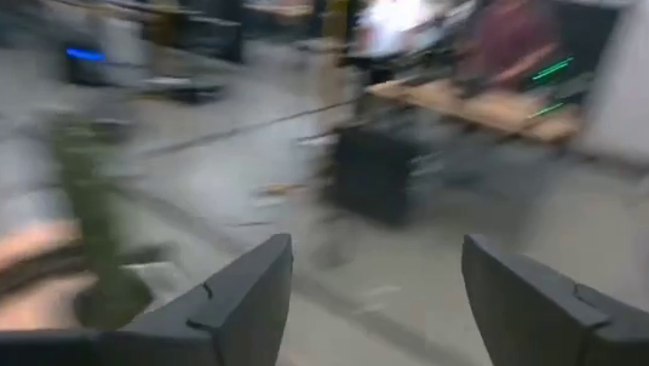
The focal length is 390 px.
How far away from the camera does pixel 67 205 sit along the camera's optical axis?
40.1cm

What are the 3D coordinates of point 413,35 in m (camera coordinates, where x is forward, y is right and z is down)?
(2.760, 0.637, -1.048)

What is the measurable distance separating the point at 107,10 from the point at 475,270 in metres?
4.754

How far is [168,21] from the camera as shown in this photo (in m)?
4.117

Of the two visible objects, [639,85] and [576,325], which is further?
[639,85]

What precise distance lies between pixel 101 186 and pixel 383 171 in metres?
2.251

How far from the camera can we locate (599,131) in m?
2.817

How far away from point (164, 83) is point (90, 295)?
4275mm

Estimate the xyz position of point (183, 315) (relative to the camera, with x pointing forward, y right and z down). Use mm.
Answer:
(62, -22, 21)

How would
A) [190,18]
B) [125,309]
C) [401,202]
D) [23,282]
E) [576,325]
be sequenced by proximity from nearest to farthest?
1. [576,325]
2. [125,309]
3. [23,282]
4. [401,202]
5. [190,18]

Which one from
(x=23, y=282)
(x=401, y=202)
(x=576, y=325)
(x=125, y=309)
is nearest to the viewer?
(x=576, y=325)

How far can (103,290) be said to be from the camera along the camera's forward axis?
0.447 m

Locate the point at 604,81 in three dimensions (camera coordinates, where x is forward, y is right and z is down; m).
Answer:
(2.692, 2.013, -0.726)

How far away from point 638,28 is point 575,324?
11.096 feet

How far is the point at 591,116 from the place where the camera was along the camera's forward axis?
2.810 metres

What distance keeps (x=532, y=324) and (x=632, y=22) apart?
132.71 inches

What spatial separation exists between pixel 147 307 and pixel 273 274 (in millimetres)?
489

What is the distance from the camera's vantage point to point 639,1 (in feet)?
8.062

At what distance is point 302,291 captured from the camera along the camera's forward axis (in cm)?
216.8

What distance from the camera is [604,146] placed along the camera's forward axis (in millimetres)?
2841

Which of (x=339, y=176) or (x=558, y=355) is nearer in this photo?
(x=558, y=355)

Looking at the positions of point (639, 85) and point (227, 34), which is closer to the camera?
point (639, 85)

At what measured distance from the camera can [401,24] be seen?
2728 millimetres
